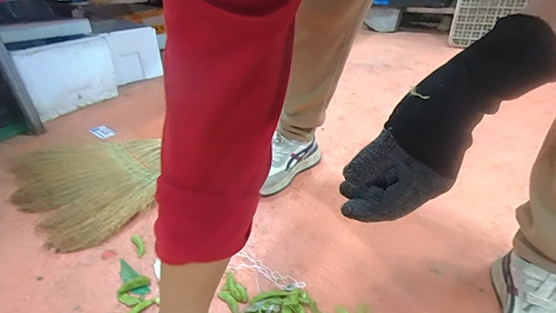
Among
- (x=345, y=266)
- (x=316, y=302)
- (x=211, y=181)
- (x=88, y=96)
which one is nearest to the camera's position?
(x=211, y=181)

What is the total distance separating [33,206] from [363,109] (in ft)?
3.380

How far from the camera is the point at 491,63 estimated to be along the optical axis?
0.686 ft

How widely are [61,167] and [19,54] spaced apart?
59.4 cm

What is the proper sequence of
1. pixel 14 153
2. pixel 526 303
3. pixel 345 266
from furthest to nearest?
pixel 14 153 > pixel 345 266 > pixel 526 303

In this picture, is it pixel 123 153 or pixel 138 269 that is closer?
pixel 138 269

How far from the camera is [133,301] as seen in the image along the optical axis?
20.61 inches

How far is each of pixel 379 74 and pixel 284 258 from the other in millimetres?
1227

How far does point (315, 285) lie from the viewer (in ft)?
1.754

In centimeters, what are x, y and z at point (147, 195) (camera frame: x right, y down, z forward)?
(-30.8, 9.1, 75.1)

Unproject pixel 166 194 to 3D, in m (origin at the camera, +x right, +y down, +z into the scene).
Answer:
(-0.085, 0.029, 0.242)

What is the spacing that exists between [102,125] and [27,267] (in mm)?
682

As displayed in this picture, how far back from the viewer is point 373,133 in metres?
0.957

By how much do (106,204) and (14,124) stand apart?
0.713 meters

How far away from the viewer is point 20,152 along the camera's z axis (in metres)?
1.013

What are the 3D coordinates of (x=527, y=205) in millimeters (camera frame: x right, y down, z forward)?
(334, 65, 426)

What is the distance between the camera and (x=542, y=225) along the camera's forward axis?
39.4cm

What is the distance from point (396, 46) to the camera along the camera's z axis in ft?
6.556

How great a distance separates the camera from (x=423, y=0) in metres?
2.266

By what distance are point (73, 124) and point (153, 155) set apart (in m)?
0.546

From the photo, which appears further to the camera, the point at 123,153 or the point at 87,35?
the point at 87,35

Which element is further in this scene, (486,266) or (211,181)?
(486,266)

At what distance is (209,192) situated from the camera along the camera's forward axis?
23.6cm
